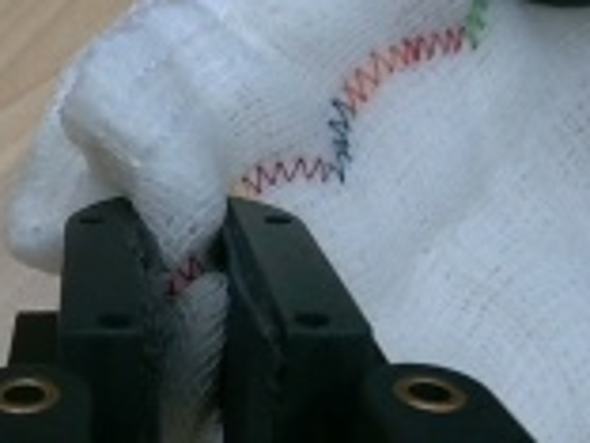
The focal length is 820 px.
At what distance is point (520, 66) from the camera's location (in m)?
0.118

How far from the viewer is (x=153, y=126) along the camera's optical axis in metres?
0.088

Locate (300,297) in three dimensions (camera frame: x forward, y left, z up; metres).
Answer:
(0.075, 0.000, -0.007)

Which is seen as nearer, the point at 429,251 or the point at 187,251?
the point at 187,251

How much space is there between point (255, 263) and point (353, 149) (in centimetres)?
3.1

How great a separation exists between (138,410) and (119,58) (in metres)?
0.040

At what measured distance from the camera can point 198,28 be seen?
3.96 inches

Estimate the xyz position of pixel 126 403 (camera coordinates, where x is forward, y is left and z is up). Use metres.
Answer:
(0.068, 0.014, -0.016)

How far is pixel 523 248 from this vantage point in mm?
114

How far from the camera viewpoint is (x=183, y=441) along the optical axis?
0.089 metres

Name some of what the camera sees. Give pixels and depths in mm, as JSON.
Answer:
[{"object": "bunched hem", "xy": [153, 157], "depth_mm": 87}]

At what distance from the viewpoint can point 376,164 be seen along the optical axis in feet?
0.357

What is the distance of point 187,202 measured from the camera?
8.9 centimetres

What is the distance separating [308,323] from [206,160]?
2.7 cm

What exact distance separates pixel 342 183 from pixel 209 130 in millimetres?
20

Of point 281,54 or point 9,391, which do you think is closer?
point 9,391

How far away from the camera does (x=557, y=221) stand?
11.8 centimetres
